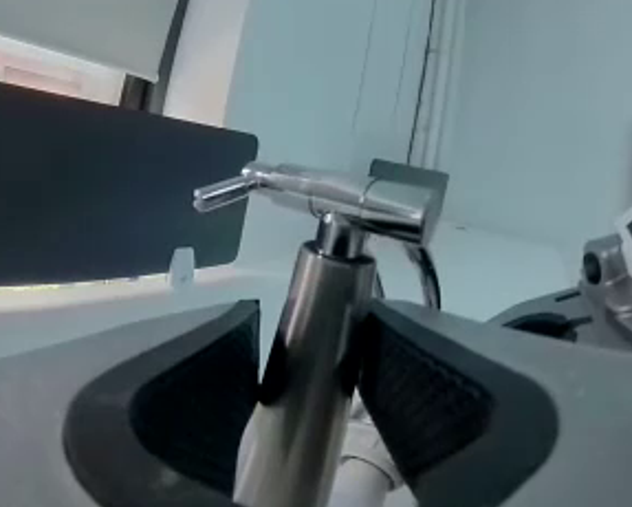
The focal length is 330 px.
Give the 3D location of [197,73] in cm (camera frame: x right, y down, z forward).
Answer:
(-25.3, -35.7, 59.2)

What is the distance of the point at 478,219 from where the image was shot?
5.286 feet

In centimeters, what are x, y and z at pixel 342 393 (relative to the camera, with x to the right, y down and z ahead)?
(0.9, 4.8, 11.6)

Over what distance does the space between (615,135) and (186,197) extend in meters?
1.824

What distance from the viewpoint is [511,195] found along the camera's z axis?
1.507 meters

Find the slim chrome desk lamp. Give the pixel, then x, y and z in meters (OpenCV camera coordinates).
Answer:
(331, 241), at (0.004, -0.003, 0.098)

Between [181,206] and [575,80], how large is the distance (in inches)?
71.21

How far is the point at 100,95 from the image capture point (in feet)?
2.070

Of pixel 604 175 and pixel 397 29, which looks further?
pixel 604 175

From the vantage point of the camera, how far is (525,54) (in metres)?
1.299

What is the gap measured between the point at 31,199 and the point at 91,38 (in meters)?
0.403

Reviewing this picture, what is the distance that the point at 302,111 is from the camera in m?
0.745

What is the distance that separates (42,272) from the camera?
0.365m

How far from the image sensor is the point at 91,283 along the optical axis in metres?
0.457

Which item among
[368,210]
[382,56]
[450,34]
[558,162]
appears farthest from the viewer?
[558,162]

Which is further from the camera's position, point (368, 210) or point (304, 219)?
point (304, 219)

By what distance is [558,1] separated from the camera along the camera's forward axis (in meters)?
1.132

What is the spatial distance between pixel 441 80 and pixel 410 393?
1.521 m
